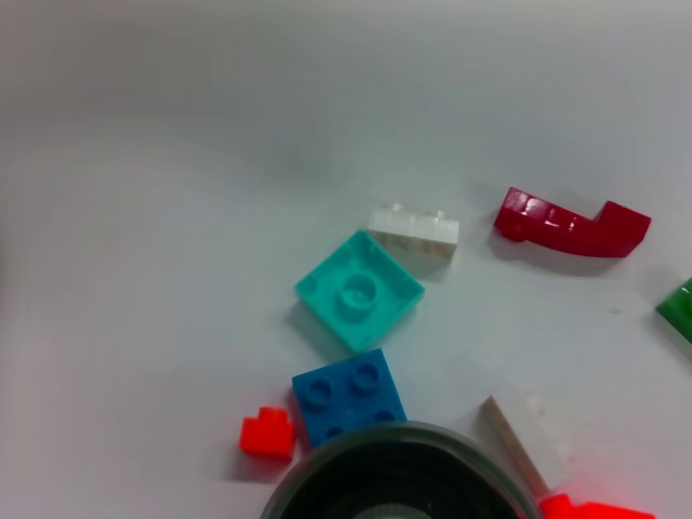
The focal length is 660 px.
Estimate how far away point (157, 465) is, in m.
0.212
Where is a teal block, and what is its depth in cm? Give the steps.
Pixel: (359, 291)
Edge pixels: (325, 324), (391, 259)
Apparent size = sqrt((391 - 325)^2 + (324 - 259)^2) = 93 px
True size: about 3.2 cm
Depth = focal length * true size / apparent size = 660 * 3.2 / 93 = 22.7 cm
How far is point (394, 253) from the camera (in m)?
0.234
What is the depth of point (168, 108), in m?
0.259
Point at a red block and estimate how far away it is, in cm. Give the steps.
Pixel: (267, 437)
Edge pixels: (242, 428), (294, 436)
Apparent size = sqrt((294 - 242)^2 + (436 - 428)^2) = 53 px
True size: about 1.6 cm
Depth = focal length * true size / apparent size = 660 * 1.6 / 53 = 19.9 cm
